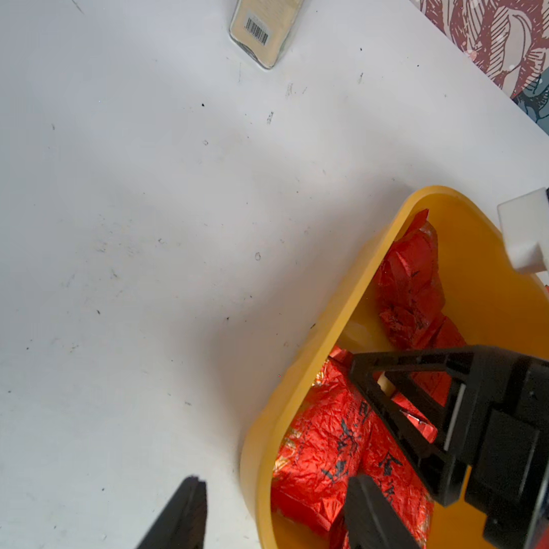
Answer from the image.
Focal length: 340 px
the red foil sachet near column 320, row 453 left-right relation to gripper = right
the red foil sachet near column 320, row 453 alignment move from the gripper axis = 22 mm right, 70 mm down
